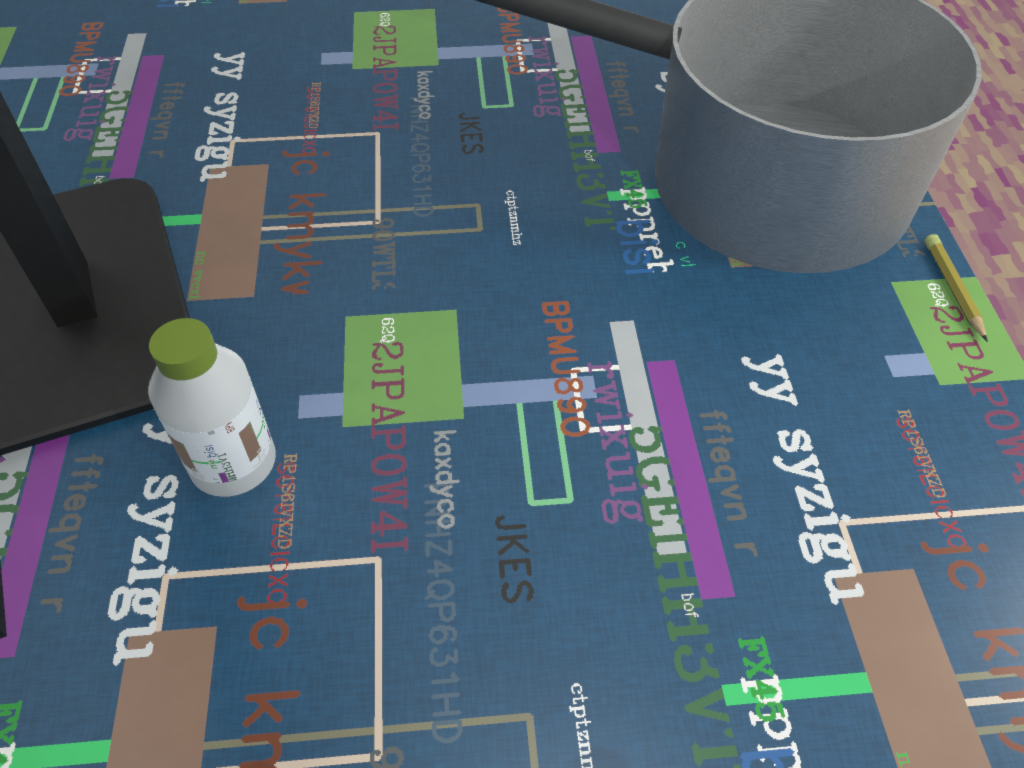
Compared with the pencil at 956,284, is the bottle at 209,409 farther from the camera? Reply YES or NO. -> NO
Given the pot at 801,85 and point 756,285, return the one farther from the camera. -> the pot at 801,85
What is the depth value of point 943,8? -> about 249.0 centimetres
distance from camera to point 364,574? -> about 49.2 centimetres
Depth estimate for point 945,190, please. -> about 202.9 centimetres
Hey, which is nearer the camera, point 910,492 or point 660,185? -> point 910,492
What depth would a depth sensor at the camera report for point 775,431? -> about 55.1 centimetres
How far apart are the pencil at 956,284 and the bottle at 209,409 in real space, point to point? -> about 48.8 centimetres
